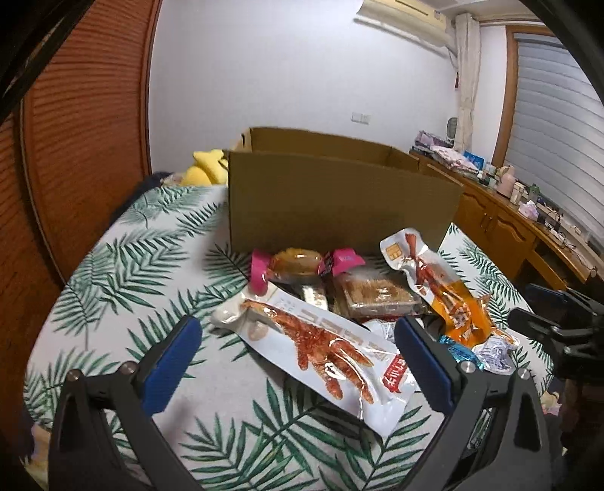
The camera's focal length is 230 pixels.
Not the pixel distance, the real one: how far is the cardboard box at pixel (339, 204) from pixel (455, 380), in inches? 8.5 in.
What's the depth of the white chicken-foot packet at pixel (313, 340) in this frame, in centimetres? 16.6 cm.
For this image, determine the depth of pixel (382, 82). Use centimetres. 160.2 cm.
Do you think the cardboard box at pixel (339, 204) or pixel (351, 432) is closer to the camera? Pixel (351, 432).
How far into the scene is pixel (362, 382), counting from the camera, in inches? 5.2 in.
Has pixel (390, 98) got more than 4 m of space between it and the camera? No.
